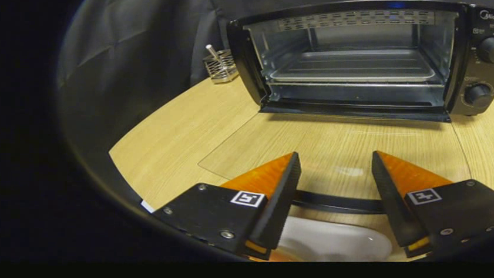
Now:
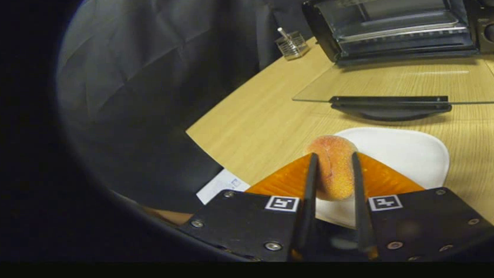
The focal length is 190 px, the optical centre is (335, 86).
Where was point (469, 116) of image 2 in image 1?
hidden
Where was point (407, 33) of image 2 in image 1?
[363, 84]
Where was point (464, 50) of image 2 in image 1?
[430, 113]
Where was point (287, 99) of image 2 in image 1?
[202, 142]
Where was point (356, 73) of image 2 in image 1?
[284, 125]
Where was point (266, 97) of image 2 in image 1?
[183, 132]
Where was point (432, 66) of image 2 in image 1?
[387, 131]
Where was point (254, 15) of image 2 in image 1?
[198, 20]
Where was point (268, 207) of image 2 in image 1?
on the gripper
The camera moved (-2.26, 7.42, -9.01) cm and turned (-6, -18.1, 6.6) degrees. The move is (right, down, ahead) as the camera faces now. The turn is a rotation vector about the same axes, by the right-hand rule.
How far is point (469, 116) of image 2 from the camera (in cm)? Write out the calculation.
Match in image 1: hidden, so can't triangulate
Estimated depth ~ 19.0 cm
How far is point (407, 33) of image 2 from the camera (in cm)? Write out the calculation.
Match in image 1: (363, 84)
Lens distortion: too large to triangulate
Estimated depth ~ 33.0 cm
